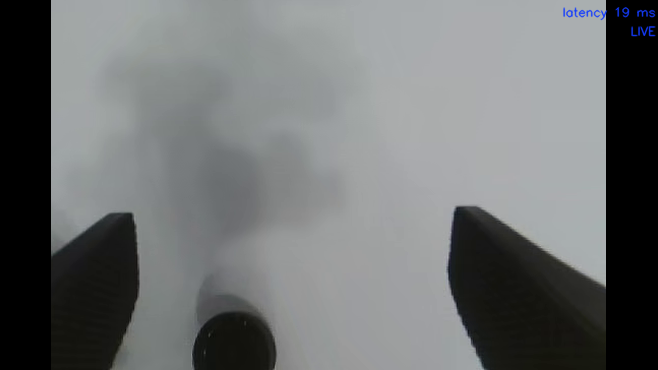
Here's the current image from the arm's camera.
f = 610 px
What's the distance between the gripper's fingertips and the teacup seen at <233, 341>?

About 25.6cm from the teacup seen at <233, 341>.

